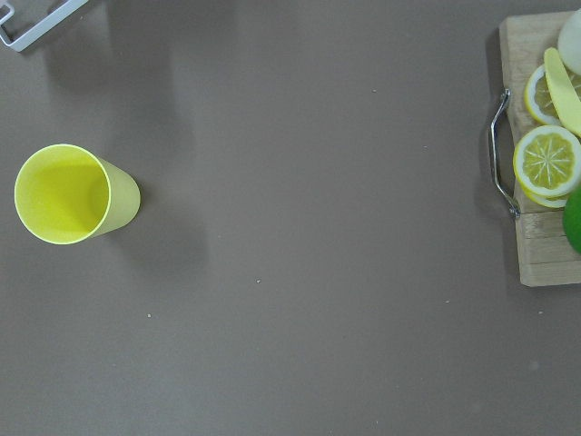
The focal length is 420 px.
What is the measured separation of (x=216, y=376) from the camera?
0.397m

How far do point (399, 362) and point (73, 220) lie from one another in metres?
0.321

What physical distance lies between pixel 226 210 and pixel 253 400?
0.590 ft

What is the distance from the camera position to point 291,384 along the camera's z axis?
0.394 meters

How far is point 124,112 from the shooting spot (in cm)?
40.1

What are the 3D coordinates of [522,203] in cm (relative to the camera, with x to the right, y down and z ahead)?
(20.2, -1.5, 36.8)

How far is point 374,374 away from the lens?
0.390 meters

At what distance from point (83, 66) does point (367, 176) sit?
0.948 feet

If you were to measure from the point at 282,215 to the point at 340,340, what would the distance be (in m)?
0.127

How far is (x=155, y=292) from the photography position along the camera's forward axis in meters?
0.400

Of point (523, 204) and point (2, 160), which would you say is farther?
point (2, 160)

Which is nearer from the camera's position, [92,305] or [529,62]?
[529,62]

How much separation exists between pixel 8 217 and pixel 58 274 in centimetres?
7.4

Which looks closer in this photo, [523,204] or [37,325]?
[523,204]

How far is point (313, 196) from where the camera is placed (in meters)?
0.393

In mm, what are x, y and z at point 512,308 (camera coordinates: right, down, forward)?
(202, 80, 384)

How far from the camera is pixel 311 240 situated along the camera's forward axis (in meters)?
0.393

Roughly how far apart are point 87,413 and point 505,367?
0.394 meters

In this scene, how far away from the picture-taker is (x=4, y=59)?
0.406 m

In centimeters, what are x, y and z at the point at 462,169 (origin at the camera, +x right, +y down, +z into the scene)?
(15.7, -4.7, 38.6)

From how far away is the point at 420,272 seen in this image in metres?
0.388
